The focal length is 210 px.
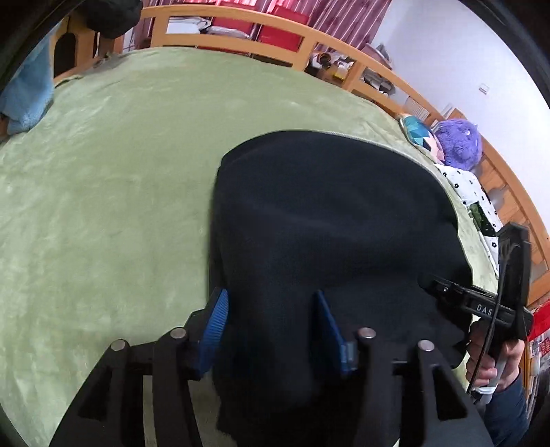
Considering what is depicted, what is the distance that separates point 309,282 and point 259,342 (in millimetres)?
51

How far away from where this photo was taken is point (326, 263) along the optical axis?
0.144 metres

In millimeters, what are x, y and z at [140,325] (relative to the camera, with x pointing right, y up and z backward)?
(-103, -67, -132)

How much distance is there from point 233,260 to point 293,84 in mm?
726

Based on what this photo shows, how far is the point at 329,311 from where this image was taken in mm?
94

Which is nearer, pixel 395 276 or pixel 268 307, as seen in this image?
pixel 268 307

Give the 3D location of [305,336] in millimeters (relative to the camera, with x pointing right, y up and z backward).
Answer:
(19, -55, -110)

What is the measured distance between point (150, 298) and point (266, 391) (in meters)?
0.115

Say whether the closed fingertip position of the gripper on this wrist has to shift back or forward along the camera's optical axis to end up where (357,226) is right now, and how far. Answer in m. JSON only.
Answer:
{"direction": "forward", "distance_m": 0.034}

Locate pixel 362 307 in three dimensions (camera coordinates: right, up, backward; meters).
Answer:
(0.065, -0.050, -0.139)

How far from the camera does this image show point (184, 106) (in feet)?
1.062

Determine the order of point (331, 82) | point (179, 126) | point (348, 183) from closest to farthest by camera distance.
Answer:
1. point (348, 183)
2. point (179, 126)
3. point (331, 82)

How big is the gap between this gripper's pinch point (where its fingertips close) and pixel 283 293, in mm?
9

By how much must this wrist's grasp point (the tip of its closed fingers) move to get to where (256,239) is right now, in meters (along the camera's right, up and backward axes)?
(-0.010, 0.035, -0.014)

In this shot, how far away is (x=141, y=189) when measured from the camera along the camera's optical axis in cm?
19.8

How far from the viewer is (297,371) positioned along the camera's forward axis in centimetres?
9.4

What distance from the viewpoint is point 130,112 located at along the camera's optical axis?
10.62 inches

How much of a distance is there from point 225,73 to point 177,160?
0.475 meters

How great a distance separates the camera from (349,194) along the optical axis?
7.05 inches

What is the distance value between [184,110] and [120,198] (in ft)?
0.765

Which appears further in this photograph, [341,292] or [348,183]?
[348,183]

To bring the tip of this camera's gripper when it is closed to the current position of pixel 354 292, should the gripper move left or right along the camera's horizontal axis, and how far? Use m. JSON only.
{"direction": "right", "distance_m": 0.061}

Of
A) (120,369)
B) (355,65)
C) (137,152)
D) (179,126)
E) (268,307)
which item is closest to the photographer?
(120,369)

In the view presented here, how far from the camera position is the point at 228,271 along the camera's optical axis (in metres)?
0.143

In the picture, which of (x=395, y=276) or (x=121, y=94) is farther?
(x=121, y=94)

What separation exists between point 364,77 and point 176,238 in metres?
2.246

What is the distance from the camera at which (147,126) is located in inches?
10.25
